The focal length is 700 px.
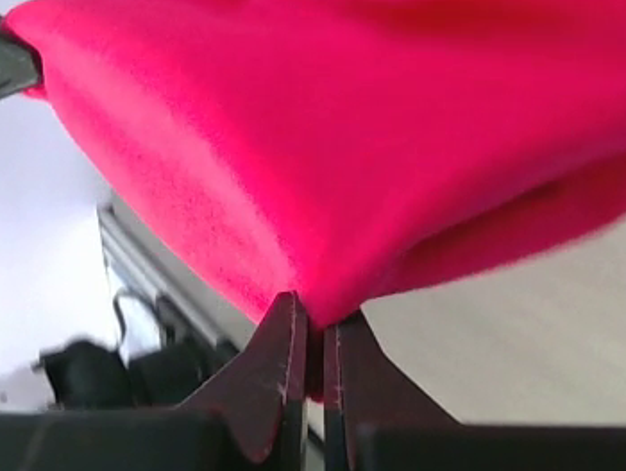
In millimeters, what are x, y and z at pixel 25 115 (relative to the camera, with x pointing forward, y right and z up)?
(802, -327, 137)

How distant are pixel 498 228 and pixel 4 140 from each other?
76.0cm

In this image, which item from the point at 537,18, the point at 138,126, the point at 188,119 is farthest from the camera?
the point at 537,18

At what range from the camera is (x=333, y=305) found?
12.6cm

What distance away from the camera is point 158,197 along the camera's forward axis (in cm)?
19.8

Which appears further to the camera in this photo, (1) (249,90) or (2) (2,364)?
(2) (2,364)

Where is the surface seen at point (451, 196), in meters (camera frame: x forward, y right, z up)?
(0.146, 0.029, 0.008)

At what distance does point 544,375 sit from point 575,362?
0.020 metres

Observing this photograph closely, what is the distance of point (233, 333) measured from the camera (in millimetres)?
611

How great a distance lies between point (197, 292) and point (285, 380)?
1.896 ft

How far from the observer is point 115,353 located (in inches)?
25.12

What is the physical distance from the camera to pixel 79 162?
86.3 centimetres

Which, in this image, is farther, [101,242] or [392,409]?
[101,242]

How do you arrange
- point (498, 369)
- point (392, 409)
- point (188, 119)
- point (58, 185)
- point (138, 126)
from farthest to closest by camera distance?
point (58, 185)
point (498, 369)
point (138, 126)
point (188, 119)
point (392, 409)

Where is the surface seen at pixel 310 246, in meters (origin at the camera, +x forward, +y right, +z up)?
(0.135, 0.000, -0.002)

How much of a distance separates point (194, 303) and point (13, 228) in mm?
311

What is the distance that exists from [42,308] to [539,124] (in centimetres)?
86.6

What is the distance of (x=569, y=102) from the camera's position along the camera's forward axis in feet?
0.564

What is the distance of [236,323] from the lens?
1.955ft

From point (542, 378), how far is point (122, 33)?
220 mm

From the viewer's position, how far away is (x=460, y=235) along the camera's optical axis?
0.512 feet

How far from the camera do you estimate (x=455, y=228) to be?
15.3cm
